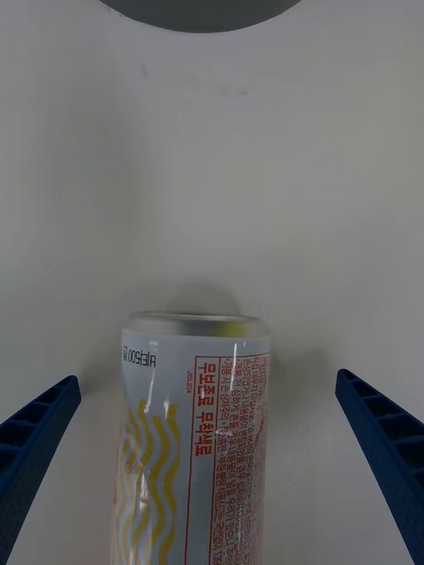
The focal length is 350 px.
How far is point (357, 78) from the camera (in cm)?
16.5
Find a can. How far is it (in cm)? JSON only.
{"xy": [190, 460], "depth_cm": 9.7}
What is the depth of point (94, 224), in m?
0.15
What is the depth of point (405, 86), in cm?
16.8
